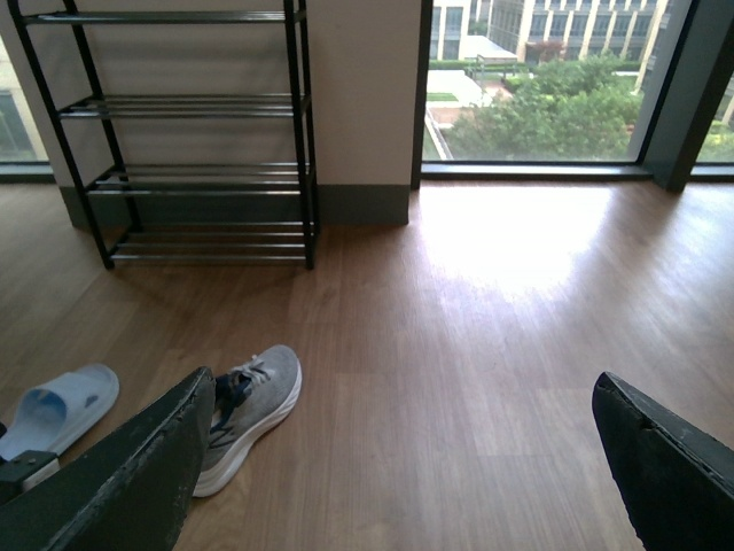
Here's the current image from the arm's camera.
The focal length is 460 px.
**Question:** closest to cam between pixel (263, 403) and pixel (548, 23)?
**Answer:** Pixel (263, 403)

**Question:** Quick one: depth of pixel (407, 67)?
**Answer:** Approximately 101.9cm

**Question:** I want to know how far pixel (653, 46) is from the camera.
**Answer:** Approximately 143.4cm

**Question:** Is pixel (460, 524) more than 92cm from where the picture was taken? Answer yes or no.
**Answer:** No

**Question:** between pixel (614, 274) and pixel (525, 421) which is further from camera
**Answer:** Pixel (614, 274)

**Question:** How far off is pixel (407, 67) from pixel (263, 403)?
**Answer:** Approximately 79.0cm

